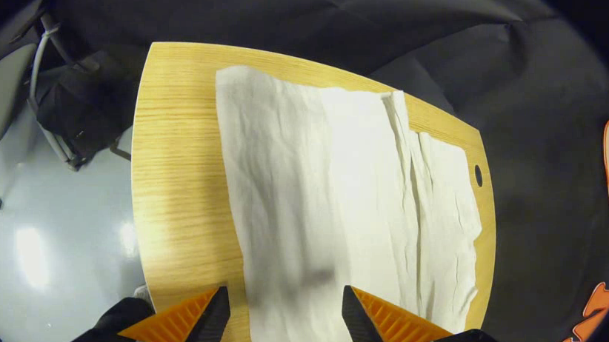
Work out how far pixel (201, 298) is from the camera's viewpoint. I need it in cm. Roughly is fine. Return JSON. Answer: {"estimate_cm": 11}
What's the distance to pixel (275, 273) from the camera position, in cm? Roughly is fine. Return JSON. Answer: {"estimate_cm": 16}
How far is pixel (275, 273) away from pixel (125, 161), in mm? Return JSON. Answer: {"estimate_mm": 799}
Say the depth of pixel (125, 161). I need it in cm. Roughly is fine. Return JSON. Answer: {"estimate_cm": 66}
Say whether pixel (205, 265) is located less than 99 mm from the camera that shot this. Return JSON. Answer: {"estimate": false}
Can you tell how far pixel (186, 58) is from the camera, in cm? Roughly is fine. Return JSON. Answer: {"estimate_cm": 16}
